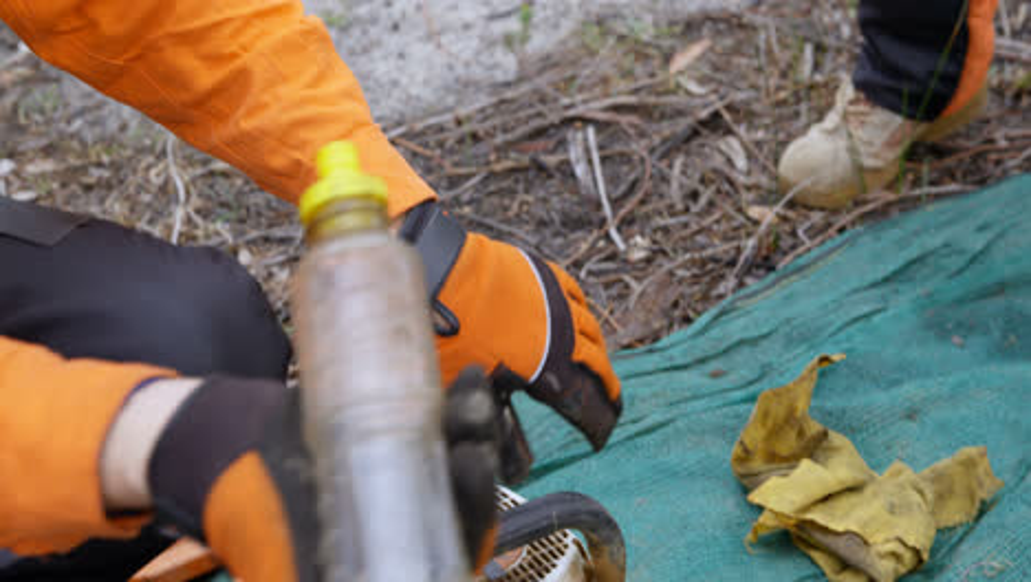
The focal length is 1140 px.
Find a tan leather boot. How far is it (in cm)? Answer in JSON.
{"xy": [858, 148], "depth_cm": 124.8}
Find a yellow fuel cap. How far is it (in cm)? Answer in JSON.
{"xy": [338, 179], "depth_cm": 57.5}
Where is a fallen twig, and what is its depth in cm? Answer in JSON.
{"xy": [602, 188], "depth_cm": 130.4}
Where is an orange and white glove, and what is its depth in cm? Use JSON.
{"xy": [514, 320], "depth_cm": 81.6}
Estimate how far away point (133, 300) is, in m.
0.783
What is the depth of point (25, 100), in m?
1.576
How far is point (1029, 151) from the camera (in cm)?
125.8
